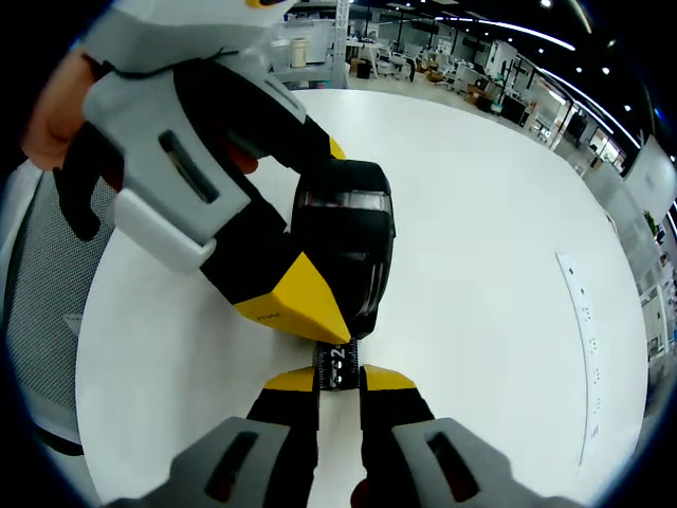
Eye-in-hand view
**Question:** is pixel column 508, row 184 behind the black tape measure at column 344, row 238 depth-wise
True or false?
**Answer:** True.

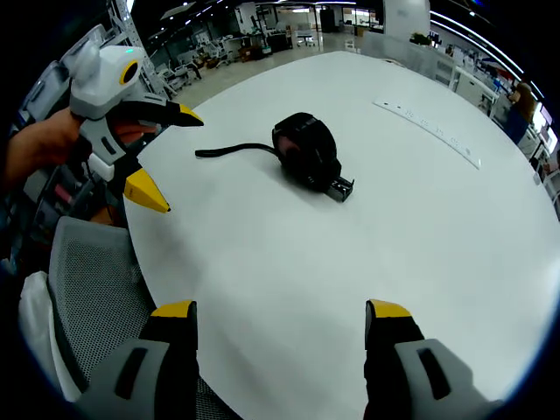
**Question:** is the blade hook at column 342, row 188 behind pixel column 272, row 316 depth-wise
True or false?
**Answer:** True.

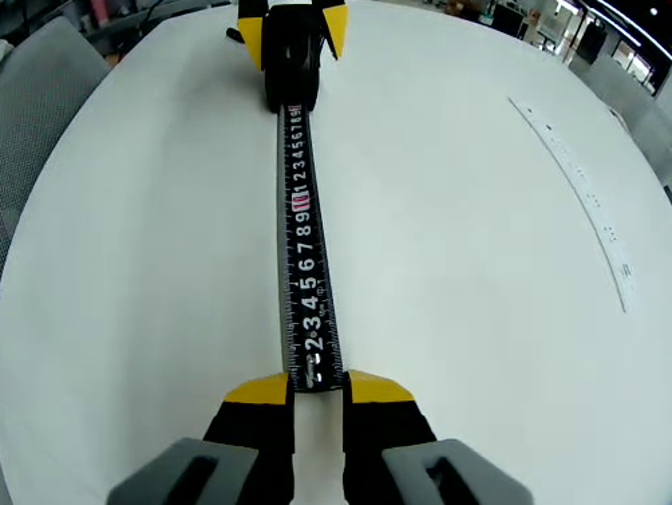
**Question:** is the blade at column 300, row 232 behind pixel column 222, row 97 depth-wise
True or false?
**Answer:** False.

